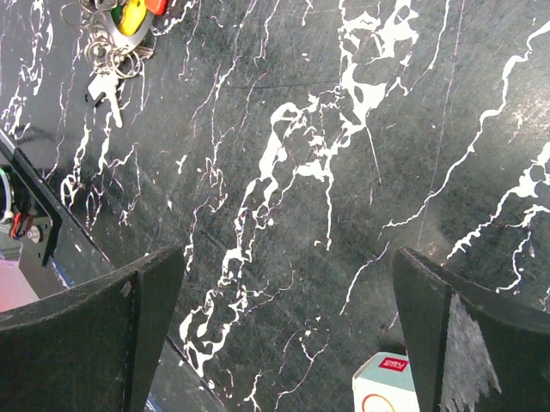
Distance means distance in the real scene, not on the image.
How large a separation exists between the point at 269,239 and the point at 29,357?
0.18 meters

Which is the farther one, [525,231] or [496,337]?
[525,231]

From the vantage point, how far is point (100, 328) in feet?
0.30

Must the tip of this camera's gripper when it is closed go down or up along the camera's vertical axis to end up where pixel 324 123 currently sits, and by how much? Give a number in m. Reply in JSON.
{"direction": "up", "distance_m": 0.066}

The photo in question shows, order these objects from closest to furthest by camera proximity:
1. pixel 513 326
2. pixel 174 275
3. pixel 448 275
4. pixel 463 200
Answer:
pixel 513 326 → pixel 448 275 → pixel 174 275 → pixel 463 200

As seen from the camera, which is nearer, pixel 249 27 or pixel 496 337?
pixel 496 337

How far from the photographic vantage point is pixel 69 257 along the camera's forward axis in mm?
407

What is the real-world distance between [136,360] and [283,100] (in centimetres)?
16.6

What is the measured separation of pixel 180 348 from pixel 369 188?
0.21 meters

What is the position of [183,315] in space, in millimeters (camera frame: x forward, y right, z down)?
(299, -72, 86)

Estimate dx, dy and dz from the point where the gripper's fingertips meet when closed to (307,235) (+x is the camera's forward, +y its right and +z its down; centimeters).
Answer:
(7.5, 1.5, -0.1)

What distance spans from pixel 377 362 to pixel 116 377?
13.5 centimetres

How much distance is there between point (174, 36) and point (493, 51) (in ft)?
0.71

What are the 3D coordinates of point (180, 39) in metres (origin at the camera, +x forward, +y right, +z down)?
(0.275, -0.067, -0.120)

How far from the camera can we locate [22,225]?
17.66 inches

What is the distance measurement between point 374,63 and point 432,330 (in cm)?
14.3

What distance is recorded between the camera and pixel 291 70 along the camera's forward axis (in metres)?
0.22

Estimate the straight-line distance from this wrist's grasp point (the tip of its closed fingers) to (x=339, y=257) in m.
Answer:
0.07

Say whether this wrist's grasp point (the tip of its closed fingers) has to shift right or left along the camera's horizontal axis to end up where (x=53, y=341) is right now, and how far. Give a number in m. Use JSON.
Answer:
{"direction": "left", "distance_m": 0.047}

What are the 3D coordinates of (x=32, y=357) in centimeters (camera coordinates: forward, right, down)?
(6.9, -4.3, 2.7)

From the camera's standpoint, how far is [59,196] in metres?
0.40

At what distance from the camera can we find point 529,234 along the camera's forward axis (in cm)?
15.5

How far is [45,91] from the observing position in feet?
1.31

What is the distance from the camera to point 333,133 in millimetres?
208

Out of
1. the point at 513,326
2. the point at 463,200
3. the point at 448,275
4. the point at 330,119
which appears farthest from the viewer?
the point at 330,119

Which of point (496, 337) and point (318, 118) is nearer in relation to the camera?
point (496, 337)

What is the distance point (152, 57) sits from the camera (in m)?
0.29
